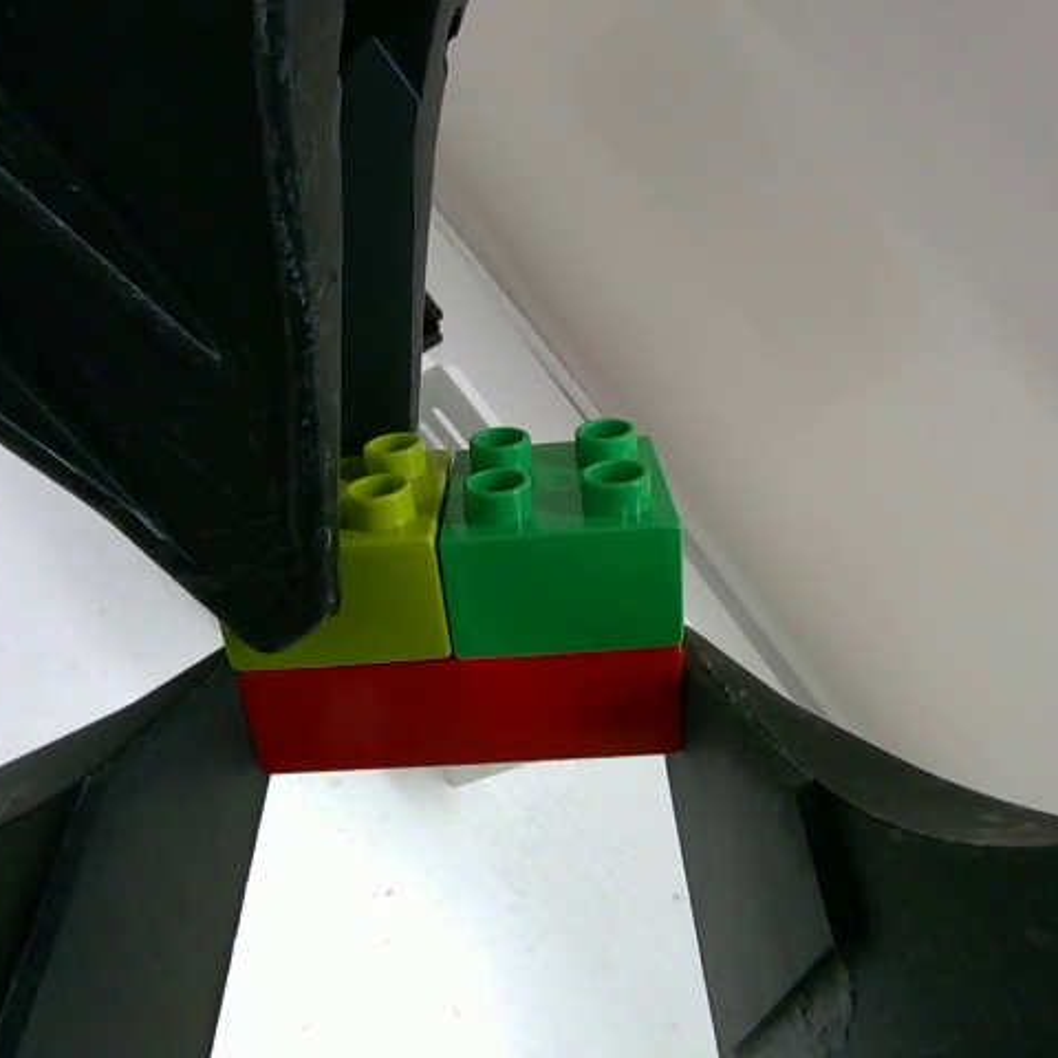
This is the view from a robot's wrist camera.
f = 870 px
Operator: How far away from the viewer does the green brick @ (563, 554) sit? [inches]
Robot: 4.5 in
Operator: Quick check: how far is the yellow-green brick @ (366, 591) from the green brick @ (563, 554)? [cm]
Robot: 2.7 cm
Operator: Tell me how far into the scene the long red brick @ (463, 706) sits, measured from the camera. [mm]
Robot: 126 mm
